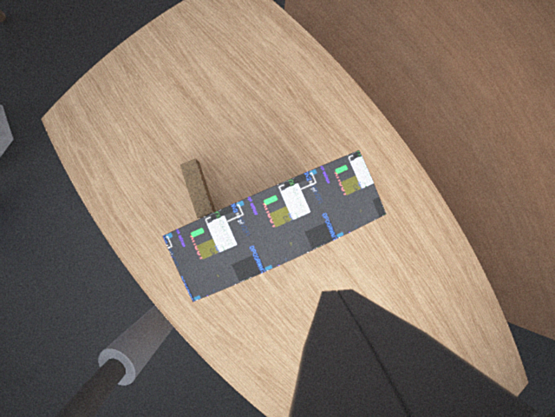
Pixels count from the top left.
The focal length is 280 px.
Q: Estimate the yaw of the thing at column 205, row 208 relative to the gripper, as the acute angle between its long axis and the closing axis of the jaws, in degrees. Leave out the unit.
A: 72
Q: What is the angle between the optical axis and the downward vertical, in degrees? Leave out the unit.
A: 4
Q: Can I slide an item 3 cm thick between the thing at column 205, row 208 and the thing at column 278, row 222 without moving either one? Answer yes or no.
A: no
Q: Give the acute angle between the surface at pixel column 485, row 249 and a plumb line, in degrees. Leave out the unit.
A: 0
